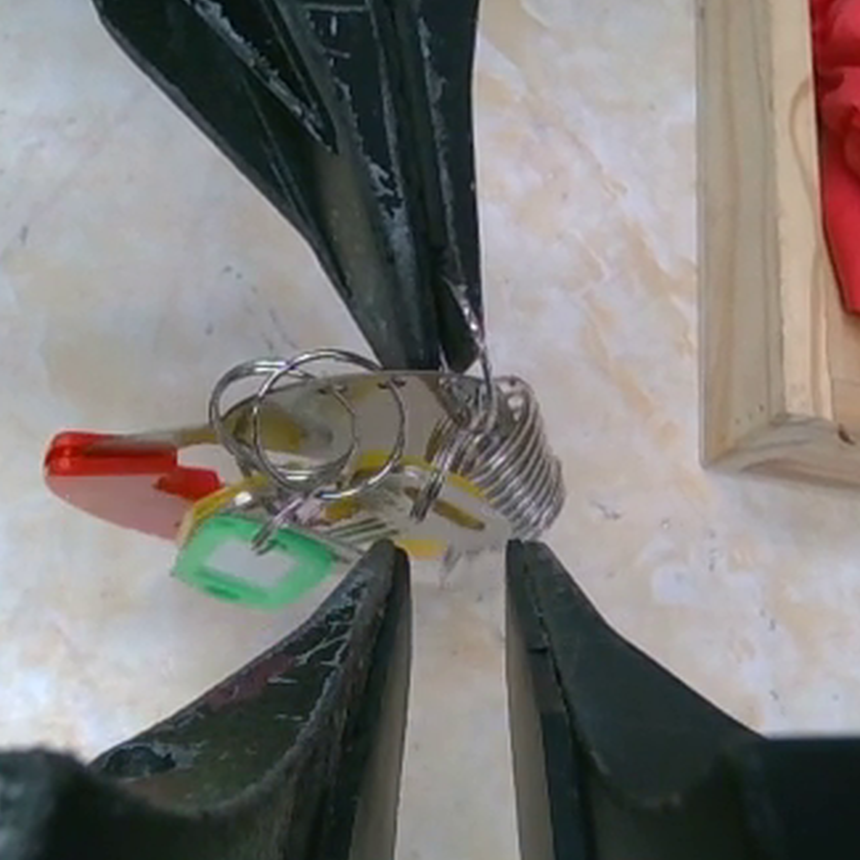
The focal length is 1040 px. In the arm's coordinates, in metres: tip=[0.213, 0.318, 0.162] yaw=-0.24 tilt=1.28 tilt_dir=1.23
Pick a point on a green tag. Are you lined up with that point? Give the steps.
Green tag: pixel (268, 570)
Spot straight below the gripper: (299, 698)
Error right in the picture ~ -0.024 m
Error up in the picture ~ 0.005 m
Picture right, in the arm's axes = (cos(yaw), sin(yaw)) = (cos(-0.24), sin(-0.24)) = (0.971, -0.238)
Picture up, in the arm's axes = (-sin(yaw), cos(yaw)) = (0.238, 0.971)
Move = error right * picture right + error up * picture up = -0.024 * (0.971, -0.238) + 0.005 * (0.238, 0.971) = (-0.022, 0.011) m
Target = tip + move = (0.213, 0.318) + (-0.022, 0.011) = (0.191, 0.329) m
Distance to move = sqrt((-0.022)**2 + 0.011**2) = 0.025 m
Lined up (within 0.02 m)? 0.025 >= 0.02, so no
